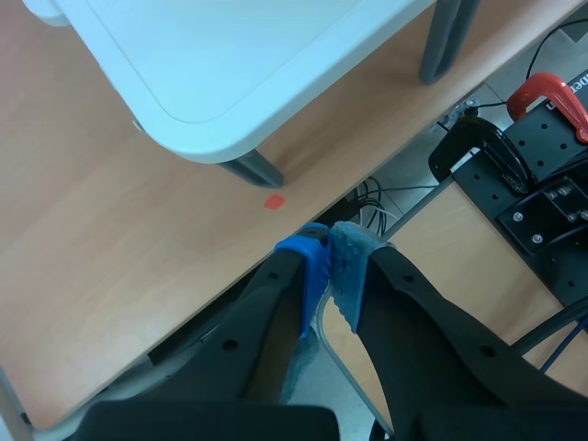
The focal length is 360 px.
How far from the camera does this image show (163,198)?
507 mm

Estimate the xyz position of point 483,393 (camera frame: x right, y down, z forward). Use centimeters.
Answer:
(3.1, 2.7, 5.9)

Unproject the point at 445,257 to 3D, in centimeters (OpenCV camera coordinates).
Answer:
(17.0, 3.5, 41.5)

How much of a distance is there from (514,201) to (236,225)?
1.089ft

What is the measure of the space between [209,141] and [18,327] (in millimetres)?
506

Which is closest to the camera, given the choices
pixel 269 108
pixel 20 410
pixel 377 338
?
pixel 377 338

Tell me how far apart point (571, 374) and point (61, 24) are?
2.025 ft

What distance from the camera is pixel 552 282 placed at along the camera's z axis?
387 mm

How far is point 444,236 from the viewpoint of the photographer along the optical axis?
0.417 metres

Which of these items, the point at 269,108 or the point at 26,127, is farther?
the point at 26,127

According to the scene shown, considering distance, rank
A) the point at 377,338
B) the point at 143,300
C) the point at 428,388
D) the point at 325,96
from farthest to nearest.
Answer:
1. the point at 143,300
2. the point at 325,96
3. the point at 377,338
4. the point at 428,388

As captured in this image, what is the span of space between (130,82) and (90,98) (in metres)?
0.342

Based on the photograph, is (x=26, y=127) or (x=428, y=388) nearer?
(x=428, y=388)

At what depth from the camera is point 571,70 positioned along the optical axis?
3.451ft

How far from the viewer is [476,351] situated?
0.217 ft

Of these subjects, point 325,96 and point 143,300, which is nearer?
point 325,96

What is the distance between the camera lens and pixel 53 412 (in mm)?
523

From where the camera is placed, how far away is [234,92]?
10.15 inches

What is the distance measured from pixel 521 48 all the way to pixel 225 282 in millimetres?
466

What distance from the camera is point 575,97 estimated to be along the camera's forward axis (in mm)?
375

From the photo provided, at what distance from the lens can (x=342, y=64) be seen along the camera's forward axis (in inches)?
10.06

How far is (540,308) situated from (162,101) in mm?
431

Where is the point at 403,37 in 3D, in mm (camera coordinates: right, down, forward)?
(135, -241, 453)
